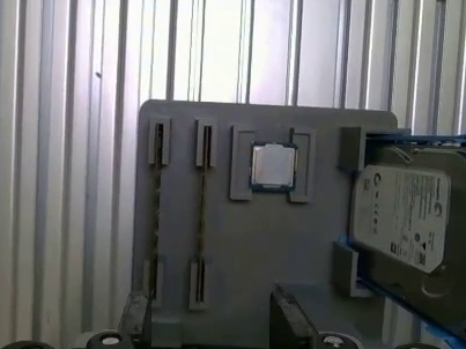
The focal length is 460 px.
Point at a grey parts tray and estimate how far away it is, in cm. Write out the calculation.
Location: (242, 188)
Edge pixels: (135, 222), (344, 231)
Size in the image = sqrt((344 - 135)^2 + (231 - 222)^2) = 209 px
Real size: about 16.9 cm
Depth = focal length * real size / size in the image = 460 * 16.9 / 209 = 37.2 cm
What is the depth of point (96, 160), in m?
0.370
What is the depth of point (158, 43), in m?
0.366
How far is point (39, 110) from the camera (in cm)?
36.7
